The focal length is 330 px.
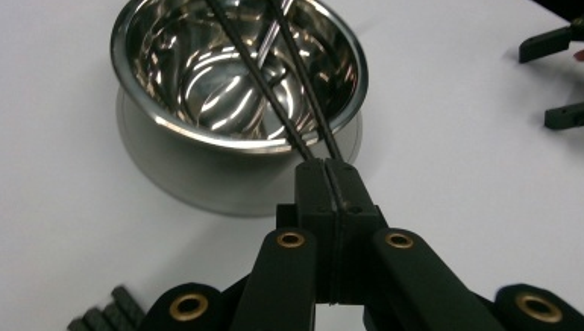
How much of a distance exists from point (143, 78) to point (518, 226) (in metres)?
0.252

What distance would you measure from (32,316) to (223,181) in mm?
103

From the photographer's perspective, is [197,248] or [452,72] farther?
[452,72]

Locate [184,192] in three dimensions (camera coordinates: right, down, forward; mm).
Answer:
(-59, 15, 180)

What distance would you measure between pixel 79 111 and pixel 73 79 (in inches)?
1.02

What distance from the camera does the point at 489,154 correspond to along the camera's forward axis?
9.89 inches

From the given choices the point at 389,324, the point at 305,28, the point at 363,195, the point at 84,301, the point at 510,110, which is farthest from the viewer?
the point at 510,110

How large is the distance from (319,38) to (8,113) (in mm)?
190

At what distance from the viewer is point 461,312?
0.051 metres

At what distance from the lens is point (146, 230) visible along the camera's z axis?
6.70 inches

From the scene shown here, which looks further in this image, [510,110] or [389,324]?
[510,110]

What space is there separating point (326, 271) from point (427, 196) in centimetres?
16.1

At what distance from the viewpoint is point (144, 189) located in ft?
0.593

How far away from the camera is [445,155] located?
241 mm

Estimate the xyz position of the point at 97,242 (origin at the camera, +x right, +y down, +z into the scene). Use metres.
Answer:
(-0.096, 0.038, 0.163)

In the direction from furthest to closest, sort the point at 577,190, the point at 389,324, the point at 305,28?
the point at 577,190 → the point at 305,28 → the point at 389,324

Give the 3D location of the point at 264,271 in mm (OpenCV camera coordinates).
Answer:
(-5, 20, 61)

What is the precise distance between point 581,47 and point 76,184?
1.591ft

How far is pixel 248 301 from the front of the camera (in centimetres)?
5.4

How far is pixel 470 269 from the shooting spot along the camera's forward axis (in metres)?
0.199

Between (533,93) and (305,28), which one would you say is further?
(533,93)

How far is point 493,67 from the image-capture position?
31.0cm

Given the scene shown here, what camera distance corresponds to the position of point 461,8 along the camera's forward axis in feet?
1.161
